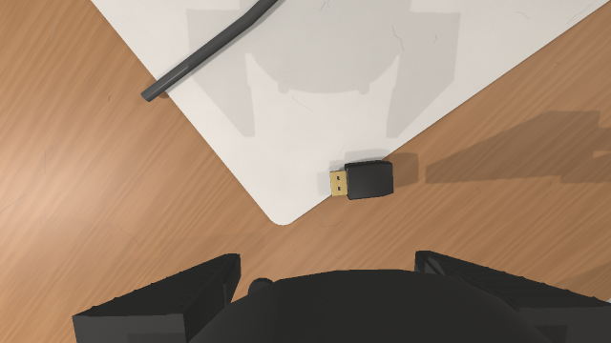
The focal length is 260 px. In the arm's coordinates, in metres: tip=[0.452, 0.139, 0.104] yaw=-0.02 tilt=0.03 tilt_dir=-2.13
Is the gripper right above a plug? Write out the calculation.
Plug: pixel (363, 180)
Going straight down, the gripper lands at: (319, 206)
Offset right in the image: about 0.024 m
Offset up in the image: about 0.019 m
Image right, in the arm's axes = (cos(yaw), sin(yaw)) = (cos(-0.02), sin(-0.02)) = (1.000, -0.020)
Image up, in the arm's axes = (-sin(yaw), cos(yaw)) = (0.020, 1.000)
Move = offset right * image right + offset up * image up = 0.024 * (1.000, -0.020) + 0.019 * (0.020, 1.000) = (0.024, 0.019) m
New position = tip + move = (0.452, 0.139) + (0.024, 0.019) = (0.476, 0.158) m
Length of the move = sqrt(0.024^2 + 0.019^2) = 0.031 m
Lined up (within 0.02 m)? 0.031 >= 0.02, so no
